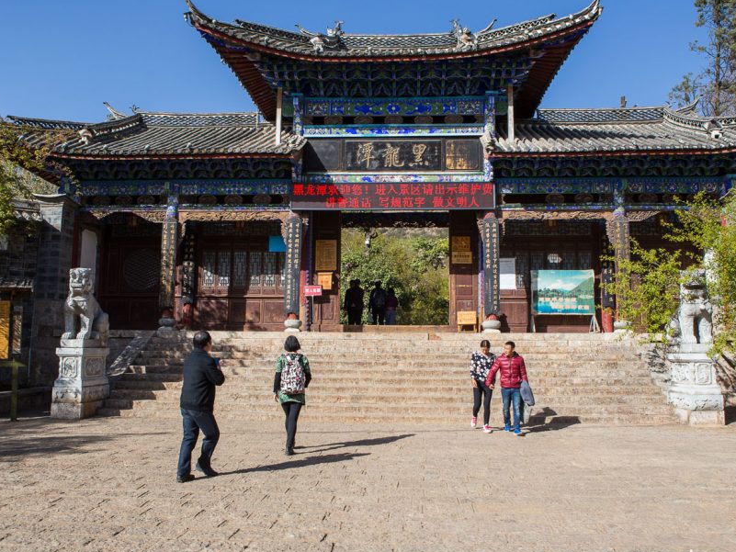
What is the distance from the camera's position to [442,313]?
99.6 feet

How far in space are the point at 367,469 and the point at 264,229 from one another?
1044 centimetres

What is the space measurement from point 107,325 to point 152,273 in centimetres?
600

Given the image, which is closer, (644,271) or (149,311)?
(644,271)

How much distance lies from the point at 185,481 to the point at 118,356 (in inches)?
283

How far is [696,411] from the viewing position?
8624 millimetres

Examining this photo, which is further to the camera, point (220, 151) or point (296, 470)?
point (220, 151)

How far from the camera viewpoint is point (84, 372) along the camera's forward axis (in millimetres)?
9306

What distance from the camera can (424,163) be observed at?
13.7 meters

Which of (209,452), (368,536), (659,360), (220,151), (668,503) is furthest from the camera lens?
(220,151)

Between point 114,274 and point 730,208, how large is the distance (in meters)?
14.1

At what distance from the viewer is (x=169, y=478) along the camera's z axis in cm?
533

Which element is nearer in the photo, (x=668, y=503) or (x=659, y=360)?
(x=668, y=503)

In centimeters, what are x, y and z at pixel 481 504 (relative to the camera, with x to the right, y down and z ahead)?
(87, 176, 455)

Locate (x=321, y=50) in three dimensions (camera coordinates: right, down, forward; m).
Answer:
(-1.11, -5.38, 13.97)

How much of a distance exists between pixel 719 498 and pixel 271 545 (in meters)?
3.59

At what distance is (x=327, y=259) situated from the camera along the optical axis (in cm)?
1462

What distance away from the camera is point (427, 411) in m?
9.14

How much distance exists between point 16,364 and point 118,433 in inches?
108

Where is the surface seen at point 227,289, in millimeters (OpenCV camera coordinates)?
(-3607, 348, 15240)

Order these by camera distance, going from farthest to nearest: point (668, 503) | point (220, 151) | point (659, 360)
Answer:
point (220, 151)
point (659, 360)
point (668, 503)

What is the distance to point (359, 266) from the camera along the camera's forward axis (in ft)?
93.8

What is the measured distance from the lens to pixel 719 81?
1131 inches
